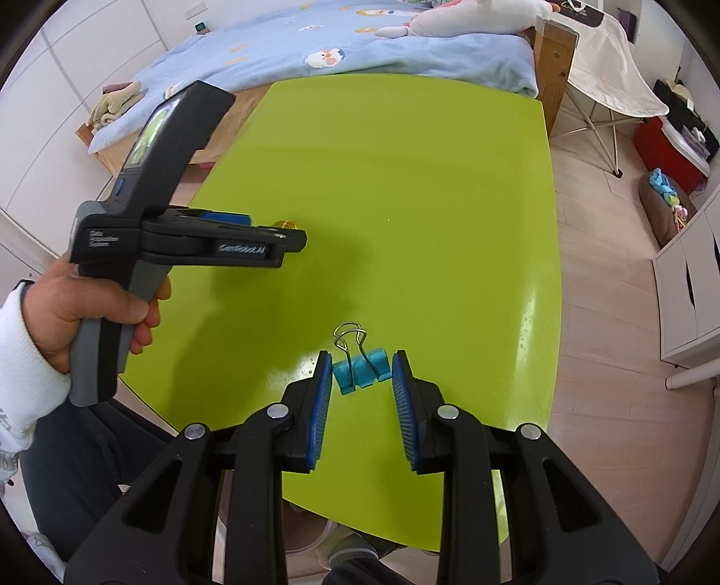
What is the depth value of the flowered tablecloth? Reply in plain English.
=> The camera can't see the flowered tablecloth from here.
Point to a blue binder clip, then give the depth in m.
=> (360,371), 0.119 m
